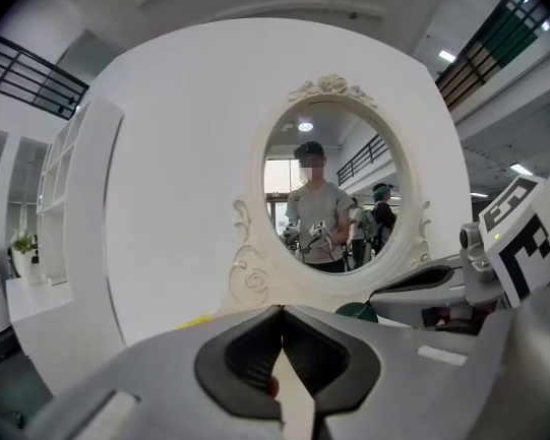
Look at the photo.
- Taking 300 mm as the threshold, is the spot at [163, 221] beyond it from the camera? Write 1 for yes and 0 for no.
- 1
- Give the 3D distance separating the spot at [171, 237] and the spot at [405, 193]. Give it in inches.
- 32.5 in
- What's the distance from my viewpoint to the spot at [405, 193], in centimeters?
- 39.9 cm
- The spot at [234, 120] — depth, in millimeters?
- 439 mm
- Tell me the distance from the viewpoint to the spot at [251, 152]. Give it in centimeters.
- 42.5 cm
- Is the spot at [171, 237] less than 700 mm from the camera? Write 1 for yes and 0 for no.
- 1
